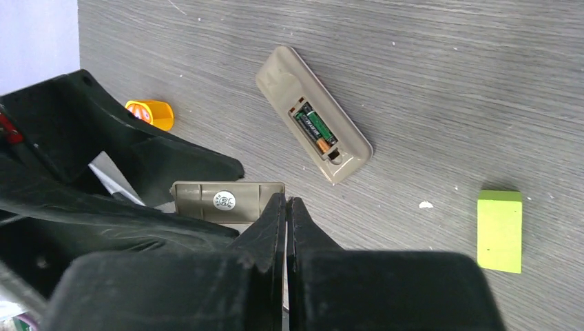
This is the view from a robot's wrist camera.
the bright green block span (centimeters) ... 5
line length the bright green block at (499, 210) to the battery at (315, 118) (centimeters) ... 15
